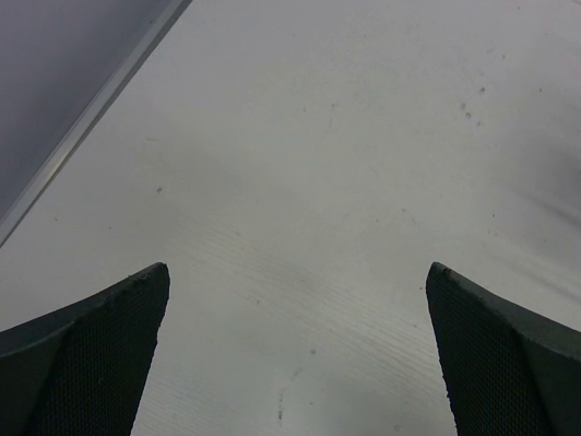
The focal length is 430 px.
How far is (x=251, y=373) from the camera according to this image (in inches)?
13.49

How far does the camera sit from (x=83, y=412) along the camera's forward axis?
103 mm

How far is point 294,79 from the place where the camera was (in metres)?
0.42

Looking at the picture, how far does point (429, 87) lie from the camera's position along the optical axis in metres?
0.44

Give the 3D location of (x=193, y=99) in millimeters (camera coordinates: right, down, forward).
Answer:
(-91, -111, 410)

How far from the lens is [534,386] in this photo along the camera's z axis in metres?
0.07

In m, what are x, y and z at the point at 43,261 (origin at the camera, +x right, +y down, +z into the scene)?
(-0.201, 0.036, 0.355)

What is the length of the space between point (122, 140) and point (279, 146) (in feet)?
0.46

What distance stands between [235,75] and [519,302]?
1.133 feet

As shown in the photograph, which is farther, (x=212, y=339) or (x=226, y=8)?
(x=226, y=8)

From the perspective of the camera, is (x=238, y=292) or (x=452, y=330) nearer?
(x=452, y=330)

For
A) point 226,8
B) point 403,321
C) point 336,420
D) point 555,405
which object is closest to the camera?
point 555,405

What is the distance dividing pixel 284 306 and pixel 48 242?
0.20m

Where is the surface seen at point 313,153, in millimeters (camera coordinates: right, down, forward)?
(23, -61, 404)

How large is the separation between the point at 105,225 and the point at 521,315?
1.136 ft

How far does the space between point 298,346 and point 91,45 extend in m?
0.34

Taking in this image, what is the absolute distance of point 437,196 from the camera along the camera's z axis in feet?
1.32

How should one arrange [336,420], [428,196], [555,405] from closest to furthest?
[555,405], [336,420], [428,196]

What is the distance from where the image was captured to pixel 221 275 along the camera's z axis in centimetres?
36.3

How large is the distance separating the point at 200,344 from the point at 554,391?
1.032ft

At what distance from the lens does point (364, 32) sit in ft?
1.48

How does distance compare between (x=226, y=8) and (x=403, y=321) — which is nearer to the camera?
(x=403, y=321)

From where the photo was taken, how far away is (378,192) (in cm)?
39.8
